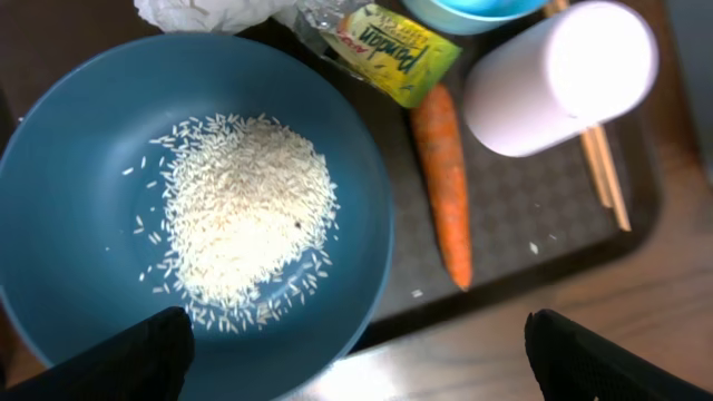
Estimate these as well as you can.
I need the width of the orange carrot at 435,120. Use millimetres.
Roughly 24 millimetres
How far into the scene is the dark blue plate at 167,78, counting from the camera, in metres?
Roughly 0.207 metres
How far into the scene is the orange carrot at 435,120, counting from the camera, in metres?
Roughly 0.220 metres
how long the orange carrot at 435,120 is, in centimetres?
Roughly 12.8 centimetres
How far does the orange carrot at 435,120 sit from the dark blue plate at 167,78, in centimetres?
Roughly 15.9 centimetres
